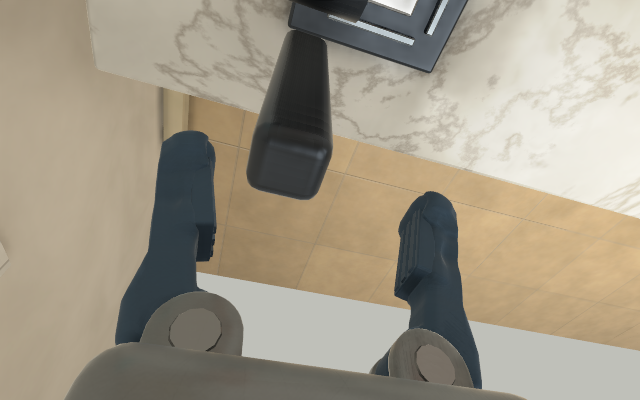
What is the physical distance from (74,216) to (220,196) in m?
0.812

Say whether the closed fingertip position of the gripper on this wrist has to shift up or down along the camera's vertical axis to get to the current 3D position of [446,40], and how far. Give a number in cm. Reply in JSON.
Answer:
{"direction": "up", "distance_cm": 15.6}

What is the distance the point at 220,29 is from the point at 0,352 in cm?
80.1

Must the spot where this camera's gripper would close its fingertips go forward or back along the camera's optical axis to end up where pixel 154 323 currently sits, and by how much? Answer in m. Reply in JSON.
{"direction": "back", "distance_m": 0.063}

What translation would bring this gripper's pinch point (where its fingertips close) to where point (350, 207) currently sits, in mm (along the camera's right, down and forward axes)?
(158, 44, 1543)

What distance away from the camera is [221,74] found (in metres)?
0.370

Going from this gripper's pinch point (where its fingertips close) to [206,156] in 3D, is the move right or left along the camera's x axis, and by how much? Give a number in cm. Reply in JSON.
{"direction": "left", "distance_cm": 3.3}

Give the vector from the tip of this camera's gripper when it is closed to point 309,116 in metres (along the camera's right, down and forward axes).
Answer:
(-0.003, -0.032, 0.022)

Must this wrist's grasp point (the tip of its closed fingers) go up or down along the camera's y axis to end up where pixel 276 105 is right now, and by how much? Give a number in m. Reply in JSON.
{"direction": "up", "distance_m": 0.036}

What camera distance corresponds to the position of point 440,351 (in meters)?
0.073

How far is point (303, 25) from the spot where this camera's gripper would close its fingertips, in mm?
258

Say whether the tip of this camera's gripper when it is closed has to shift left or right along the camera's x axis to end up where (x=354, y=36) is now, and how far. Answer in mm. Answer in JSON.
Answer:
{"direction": "right", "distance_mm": 36}

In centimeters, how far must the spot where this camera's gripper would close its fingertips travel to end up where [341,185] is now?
145.9

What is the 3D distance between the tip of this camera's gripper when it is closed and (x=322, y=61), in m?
0.125

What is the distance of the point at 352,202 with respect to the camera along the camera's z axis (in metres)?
1.645

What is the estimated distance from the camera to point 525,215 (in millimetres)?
1701

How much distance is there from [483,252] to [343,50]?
1847mm

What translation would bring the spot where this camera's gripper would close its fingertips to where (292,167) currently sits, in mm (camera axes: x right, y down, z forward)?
(-10, -8, 14)

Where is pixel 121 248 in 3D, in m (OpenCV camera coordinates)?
(-0.718, 0.176, 1.178)

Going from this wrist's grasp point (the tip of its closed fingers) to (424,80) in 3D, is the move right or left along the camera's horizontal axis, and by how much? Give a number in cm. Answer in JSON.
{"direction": "right", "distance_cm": 12.2}
